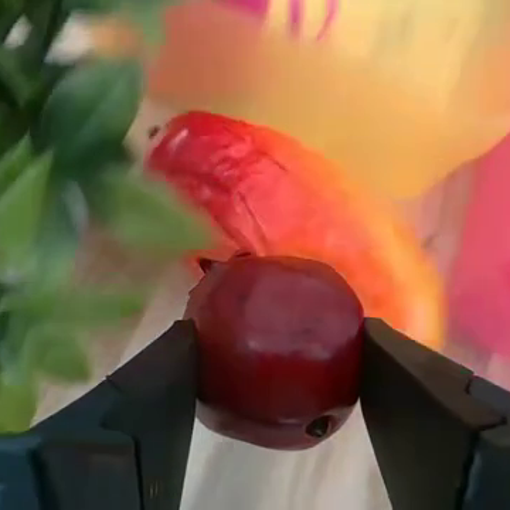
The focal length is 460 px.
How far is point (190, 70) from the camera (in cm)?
19.1
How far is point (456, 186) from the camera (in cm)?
20.6
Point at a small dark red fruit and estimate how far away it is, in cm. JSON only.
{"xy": [275, 347], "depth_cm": 9.2}
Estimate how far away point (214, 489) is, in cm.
15.4
